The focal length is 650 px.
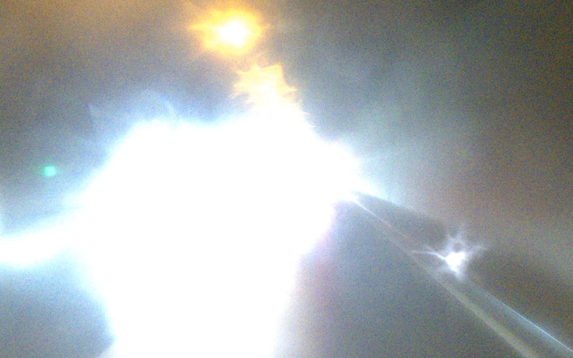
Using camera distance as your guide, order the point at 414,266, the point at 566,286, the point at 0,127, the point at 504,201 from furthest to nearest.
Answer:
the point at 0,127 > the point at 504,201 > the point at 414,266 > the point at 566,286

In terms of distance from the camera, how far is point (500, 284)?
7.88 meters

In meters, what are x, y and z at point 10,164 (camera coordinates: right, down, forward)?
(-6.19, -0.33, 15.14)

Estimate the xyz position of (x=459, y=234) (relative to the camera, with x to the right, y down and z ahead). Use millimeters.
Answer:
(3774, 1155, 14068)

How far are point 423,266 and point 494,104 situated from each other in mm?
3996

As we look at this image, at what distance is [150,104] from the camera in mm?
35721

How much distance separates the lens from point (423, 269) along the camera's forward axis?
10.5 meters

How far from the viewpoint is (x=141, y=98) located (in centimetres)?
3546

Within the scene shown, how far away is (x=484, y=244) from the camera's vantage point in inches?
469

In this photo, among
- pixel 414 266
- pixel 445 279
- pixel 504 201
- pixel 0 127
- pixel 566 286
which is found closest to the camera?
pixel 566 286

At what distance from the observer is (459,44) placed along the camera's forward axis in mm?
14032

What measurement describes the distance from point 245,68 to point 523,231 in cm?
1473

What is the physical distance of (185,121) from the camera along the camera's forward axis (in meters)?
36.1

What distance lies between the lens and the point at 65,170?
82.1ft

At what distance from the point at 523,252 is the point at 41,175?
17.5 m

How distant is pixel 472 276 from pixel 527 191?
2869 mm

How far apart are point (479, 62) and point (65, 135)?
17.2 m

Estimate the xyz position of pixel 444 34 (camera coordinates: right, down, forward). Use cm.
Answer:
(371, -325, 1514)

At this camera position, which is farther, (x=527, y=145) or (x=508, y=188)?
(x=508, y=188)

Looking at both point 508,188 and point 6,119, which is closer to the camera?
point 508,188

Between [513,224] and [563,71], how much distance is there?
3.05 meters

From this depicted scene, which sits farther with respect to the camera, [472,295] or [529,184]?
[529,184]

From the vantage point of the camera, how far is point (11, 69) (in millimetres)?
14760
